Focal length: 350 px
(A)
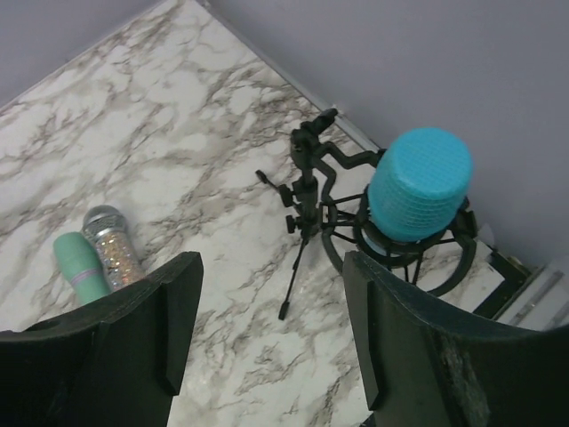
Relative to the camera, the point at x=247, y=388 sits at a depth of 406 mm.
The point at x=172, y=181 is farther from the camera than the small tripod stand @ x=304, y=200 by 165 mm.
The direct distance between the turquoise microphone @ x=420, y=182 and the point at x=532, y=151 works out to 258 mm.
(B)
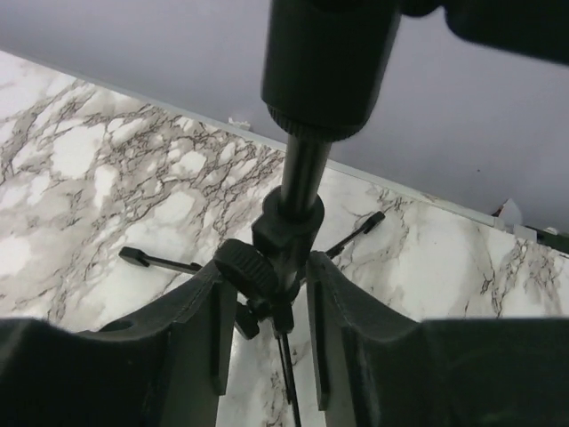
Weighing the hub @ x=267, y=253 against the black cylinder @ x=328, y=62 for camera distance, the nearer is the black cylinder.
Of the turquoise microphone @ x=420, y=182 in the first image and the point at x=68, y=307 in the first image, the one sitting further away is the point at x=68, y=307 in the first image.
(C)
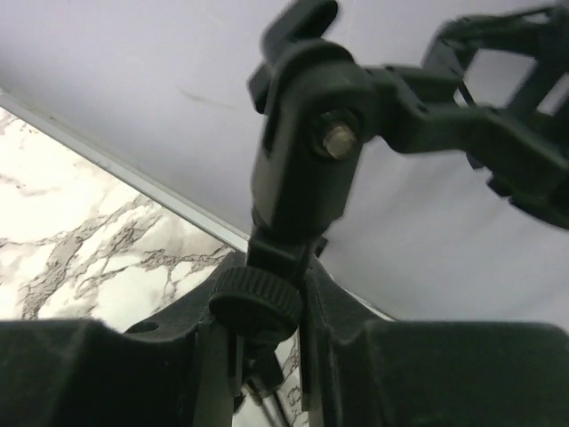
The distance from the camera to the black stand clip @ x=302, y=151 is 79 mm.
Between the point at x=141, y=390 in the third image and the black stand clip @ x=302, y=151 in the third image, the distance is 55 mm.
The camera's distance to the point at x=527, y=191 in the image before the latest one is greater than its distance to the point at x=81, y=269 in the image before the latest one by 61 mm.
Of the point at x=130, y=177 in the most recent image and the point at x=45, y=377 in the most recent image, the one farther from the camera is the point at x=130, y=177 in the most recent image.
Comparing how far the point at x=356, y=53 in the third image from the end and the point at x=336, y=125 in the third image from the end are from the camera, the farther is the point at x=336, y=125 in the third image from the end.
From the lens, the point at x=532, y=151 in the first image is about 333 mm away.
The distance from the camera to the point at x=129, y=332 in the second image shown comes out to 68 mm.
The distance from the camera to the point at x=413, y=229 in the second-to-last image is 287 mm.
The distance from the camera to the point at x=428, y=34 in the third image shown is 140 mm.
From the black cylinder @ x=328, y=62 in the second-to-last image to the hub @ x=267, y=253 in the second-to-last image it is 71 mm.
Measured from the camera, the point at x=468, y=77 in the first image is 334 mm away.
